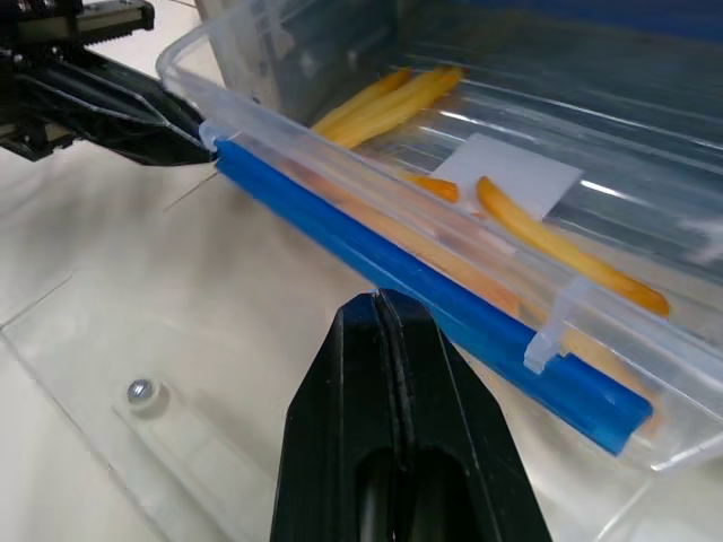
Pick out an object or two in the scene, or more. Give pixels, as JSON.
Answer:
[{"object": "blue clip", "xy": [429, 303]}]

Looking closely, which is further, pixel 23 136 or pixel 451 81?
pixel 451 81

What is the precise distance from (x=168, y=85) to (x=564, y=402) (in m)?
0.150

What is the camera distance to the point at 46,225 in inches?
10.15

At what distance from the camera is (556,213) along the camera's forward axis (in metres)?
0.169

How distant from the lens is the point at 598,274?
0.146 m

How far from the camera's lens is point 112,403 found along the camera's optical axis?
0.562 ft

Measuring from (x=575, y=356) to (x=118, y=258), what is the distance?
218 mm

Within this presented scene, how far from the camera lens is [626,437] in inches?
3.59

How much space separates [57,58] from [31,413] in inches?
5.25

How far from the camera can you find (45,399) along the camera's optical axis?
0.583ft

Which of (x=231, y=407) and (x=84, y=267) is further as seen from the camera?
(x=84, y=267)

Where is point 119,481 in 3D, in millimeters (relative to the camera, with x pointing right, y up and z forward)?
(-80, -73, 151)

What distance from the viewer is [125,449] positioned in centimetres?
15.8

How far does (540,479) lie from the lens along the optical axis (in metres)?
0.130

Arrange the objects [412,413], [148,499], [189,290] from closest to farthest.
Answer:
[412,413] → [148,499] → [189,290]

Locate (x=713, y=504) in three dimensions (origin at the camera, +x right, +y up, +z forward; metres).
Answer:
(0.095, -0.062, 0.116)

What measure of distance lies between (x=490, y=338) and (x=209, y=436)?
0.355 ft
